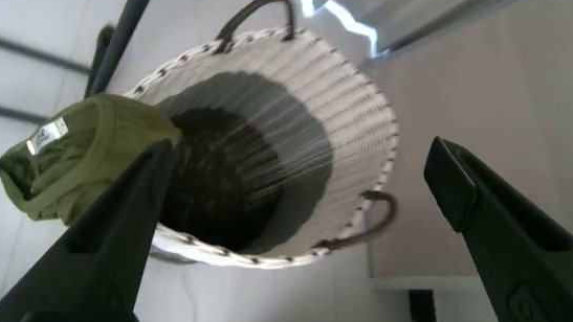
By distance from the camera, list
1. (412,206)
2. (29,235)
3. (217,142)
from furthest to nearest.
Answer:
(412,206) → (217,142) → (29,235)

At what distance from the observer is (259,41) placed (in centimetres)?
47.7

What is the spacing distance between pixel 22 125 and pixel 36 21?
232 millimetres

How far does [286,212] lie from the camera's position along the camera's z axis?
2.354 feet

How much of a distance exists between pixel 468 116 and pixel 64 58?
3.413ft

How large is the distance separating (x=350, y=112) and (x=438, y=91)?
527mm

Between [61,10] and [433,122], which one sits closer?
[61,10]

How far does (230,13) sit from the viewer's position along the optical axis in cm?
101.3

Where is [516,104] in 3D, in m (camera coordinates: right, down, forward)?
(0.600, -0.149, 0.889)

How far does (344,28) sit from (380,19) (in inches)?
5.85

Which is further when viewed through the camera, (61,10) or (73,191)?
(61,10)

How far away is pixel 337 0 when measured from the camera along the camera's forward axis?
125.3cm

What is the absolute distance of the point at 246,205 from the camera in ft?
2.78

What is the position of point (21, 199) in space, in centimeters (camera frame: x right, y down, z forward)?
(-29.9, 4.3, 36.4)

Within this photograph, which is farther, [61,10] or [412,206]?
[412,206]

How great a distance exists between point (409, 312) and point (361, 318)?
0.23 meters

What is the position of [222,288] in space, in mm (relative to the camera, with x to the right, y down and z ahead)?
(-156, 307, 813)

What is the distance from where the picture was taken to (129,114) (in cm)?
30.2

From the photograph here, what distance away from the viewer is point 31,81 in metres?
0.66

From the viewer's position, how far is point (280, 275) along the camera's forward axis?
3.010 ft

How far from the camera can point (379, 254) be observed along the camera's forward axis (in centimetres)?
108.1

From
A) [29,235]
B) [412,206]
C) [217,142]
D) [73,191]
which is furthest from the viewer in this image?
[412,206]

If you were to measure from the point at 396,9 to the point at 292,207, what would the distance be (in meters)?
0.97
